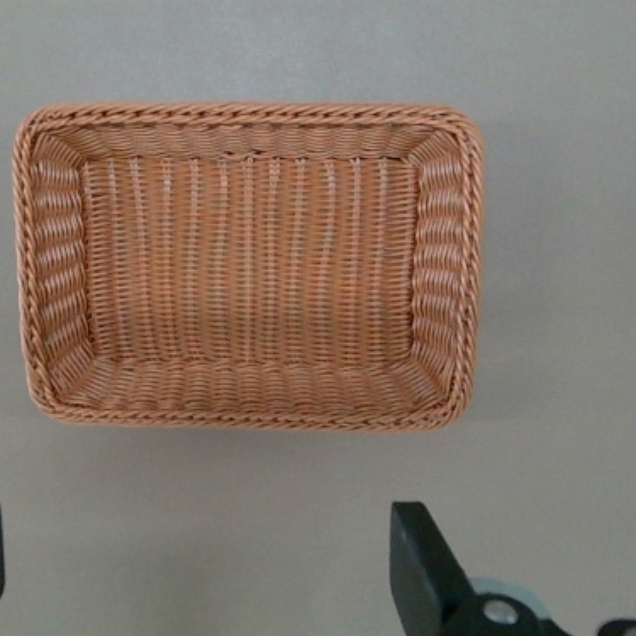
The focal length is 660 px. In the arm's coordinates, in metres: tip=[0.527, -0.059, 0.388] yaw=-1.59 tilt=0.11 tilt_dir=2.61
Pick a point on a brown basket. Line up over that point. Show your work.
Brown basket: pixel (251, 265)
Where the gripper would land: (253, 256)
Gap right in the picture ≈ -0.001 m
Gap up in the picture ≈ -0.008 m
Picture right, in the arm's axes = (cos(yaw), sin(yaw)) = (cos(-1.59), sin(-1.59)) = (-0.019, -1.000)
Picture up, in the arm's axes = (-sin(yaw), cos(yaw)) = (1.000, -0.019)
Move = gap right × picture right + gap up × picture up = -0.001 × (-0.019, -1.000) + (-0.008) × (1.000, -0.019) = (-0.008, 0.001) m
New position = tip + move = (0.527, -0.059) + (-0.008, 0.001) = (0.519, -0.058) m
Length of the move = √((-0.008)² + 0.001²) = 0.008 m
Lined up before the move (within 0.02 m)? 0.008 < 0.02, so yes
